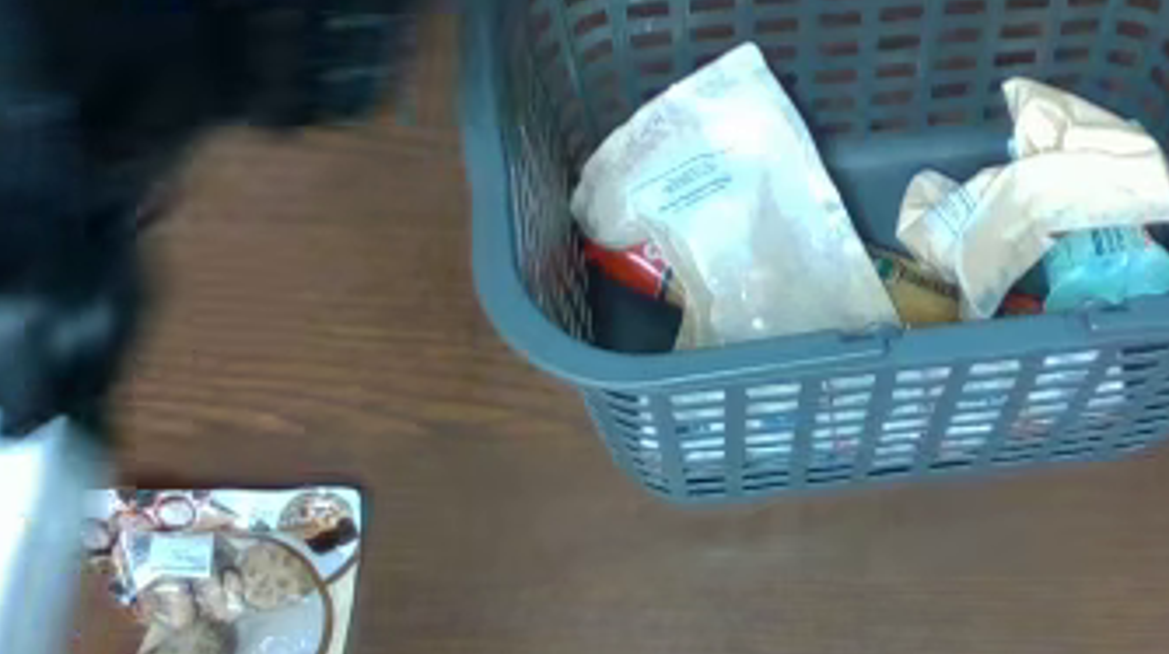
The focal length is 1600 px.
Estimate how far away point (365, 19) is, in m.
0.558
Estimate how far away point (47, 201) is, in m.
0.454
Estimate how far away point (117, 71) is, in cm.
48.5
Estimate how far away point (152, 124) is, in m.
0.491
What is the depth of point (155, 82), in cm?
49.6
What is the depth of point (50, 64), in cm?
44.2
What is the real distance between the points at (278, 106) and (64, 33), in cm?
12.6
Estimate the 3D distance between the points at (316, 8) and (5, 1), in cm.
13.5
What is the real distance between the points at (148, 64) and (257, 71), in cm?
6.4
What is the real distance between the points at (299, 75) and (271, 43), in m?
0.014
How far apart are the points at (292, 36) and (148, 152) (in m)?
0.081
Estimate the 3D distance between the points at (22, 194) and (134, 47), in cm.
7.1
